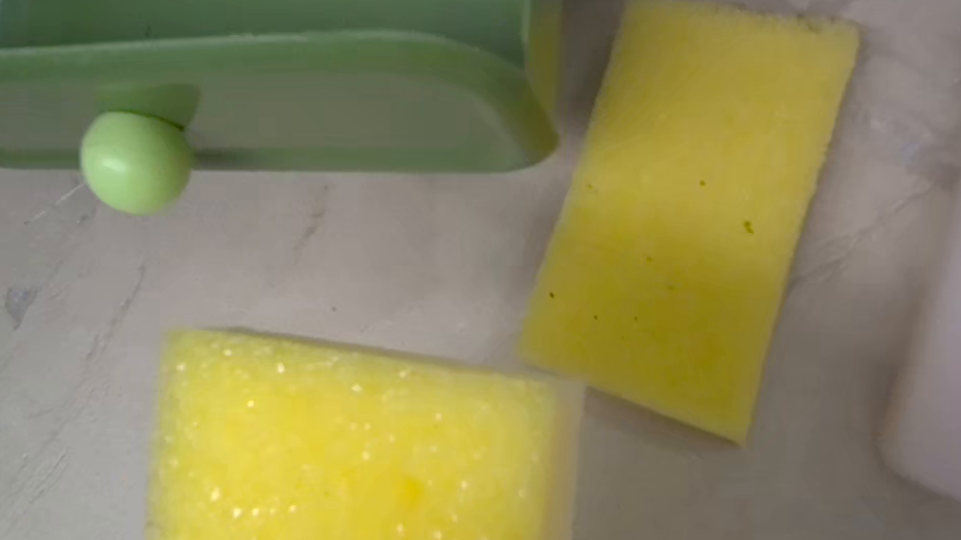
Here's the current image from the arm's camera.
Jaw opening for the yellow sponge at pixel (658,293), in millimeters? It measures about 65 millimeters.
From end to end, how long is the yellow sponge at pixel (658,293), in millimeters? 115 millimeters or so.
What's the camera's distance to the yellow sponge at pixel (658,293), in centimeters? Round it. About 20 centimeters.
